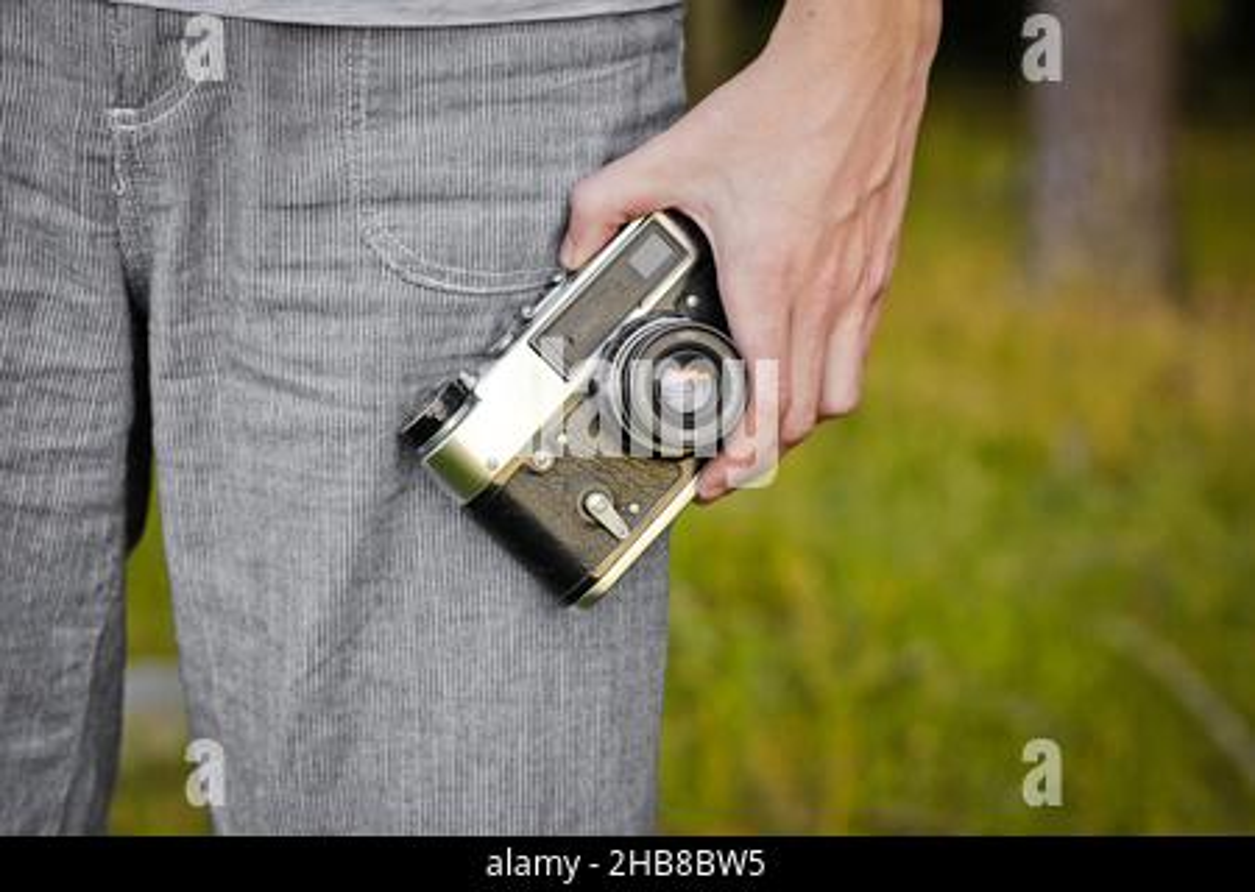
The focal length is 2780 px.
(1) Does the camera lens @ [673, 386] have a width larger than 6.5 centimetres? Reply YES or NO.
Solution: NO.
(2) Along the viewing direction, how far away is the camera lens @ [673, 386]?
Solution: 91.3 centimetres or so.
